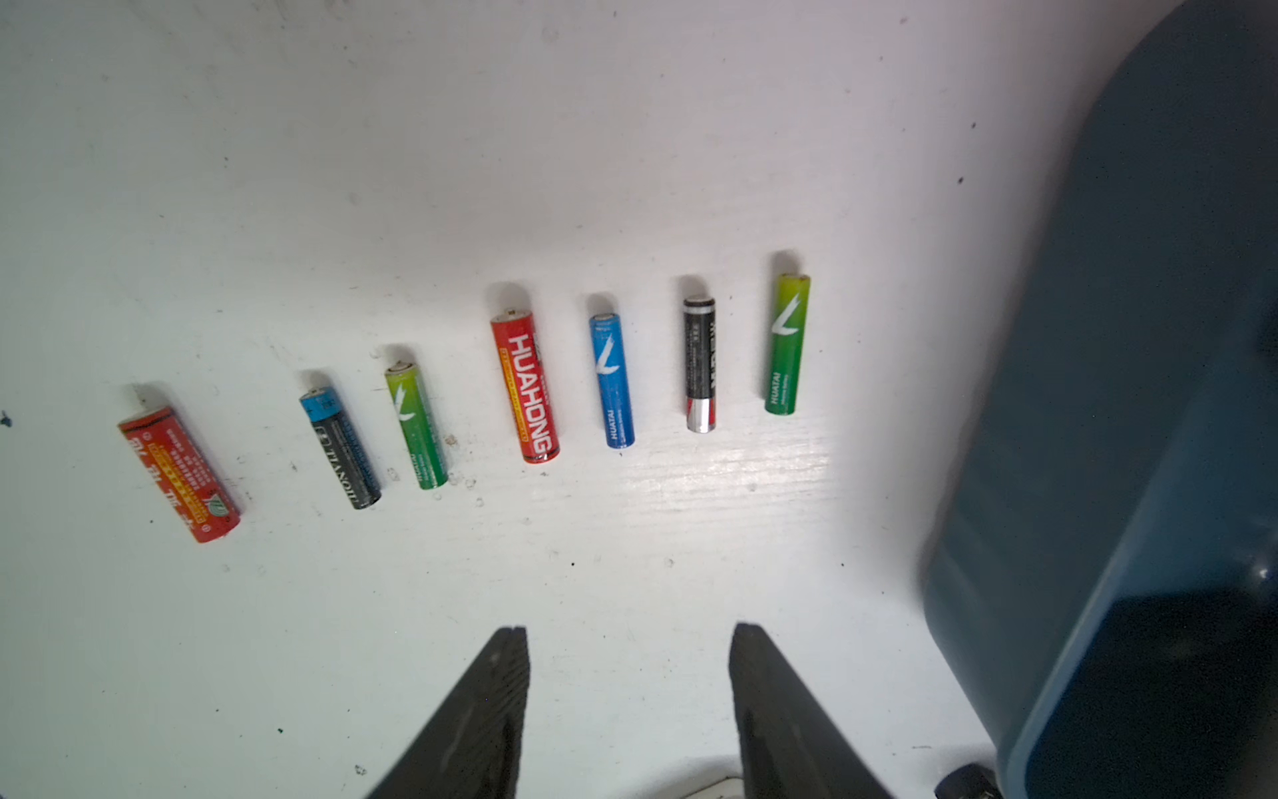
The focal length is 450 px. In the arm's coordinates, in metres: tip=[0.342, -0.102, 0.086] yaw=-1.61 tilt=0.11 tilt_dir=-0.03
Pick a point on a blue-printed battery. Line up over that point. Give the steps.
Blue-printed battery: at (606, 325)
Where the gripper would land: (634, 460)
Offset right in the picture ≈ -0.009 m
Offset up in the picture ≈ 0.051 m
Picture right, in the arm's axes = (cos(yaw), sin(yaw)) = (cos(-1.61), sin(-1.61)) = (-0.039, -0.999)
Picture up, in the arm's axes = (-sin(yaw), cos(yaw)) = (0.999, -0.039)
Move = offset right * picture right + offset up * picture up = -0.009 * (-0.039, -0.999) + 0.051 * (0.999, -0.039) = (0.051, 0.007) m
New position = tip + move = (0.342, -0.102) + (0.051, 0.007) = (0.393, -0.095) m
Distance to move = sqrt(0.051^2 + 0.007^2) = 0.051 m
Lined up before the move (within 0.02 m)? 0.051 >= 0.02, so no
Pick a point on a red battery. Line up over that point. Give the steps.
Red battery: at (157, 437)
Where the gripper would land: (634, 460)
Offset right in the picture ≈ -0.163 m
Offset up in the picture ≈ 0.015 m
Picture right, in the arm's axes = (cos(yaw), sin(yaw)) = (cos(-1.61), sin(-1.61)) = (-0.039, -0.999)
Picture up, in the arm's axes = (-sin(yaw), cos(yaw)) = (0.999, -0.039)
Move = offset right * picture right + offset up * picture up = -0.163 * (-0.039, -0.999) + 0.015 * (0.999, -0.039) = (0.021, 0.162) m
New position = tip + move = (0.342, -0.102) + (0.021, 0.162) = (0.363, 0.060) m
Distance to move = sqrt(0.021^2 + 0.162^2) = 0.163 m
Lined up before the move (within 0.02 m)? 0.163 >= 0.02, so no
